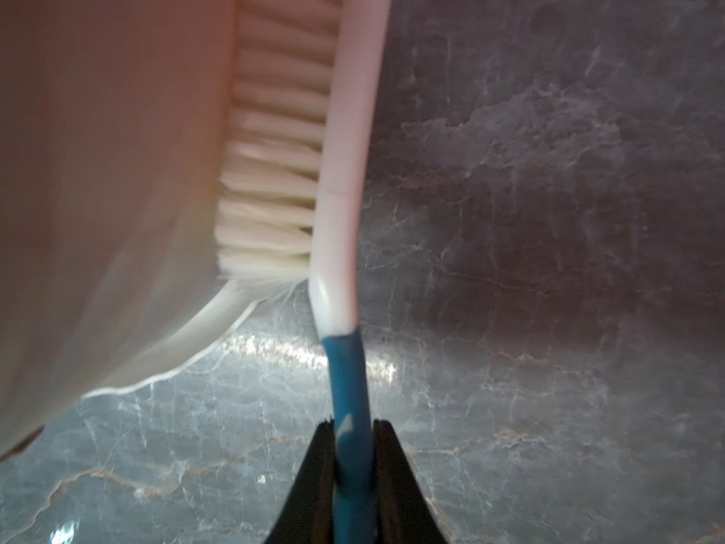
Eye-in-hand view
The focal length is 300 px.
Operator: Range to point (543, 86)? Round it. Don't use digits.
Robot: fourteen centimetres
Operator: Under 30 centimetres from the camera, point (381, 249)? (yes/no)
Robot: yes
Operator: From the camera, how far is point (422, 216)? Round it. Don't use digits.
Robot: fourteen centimetres
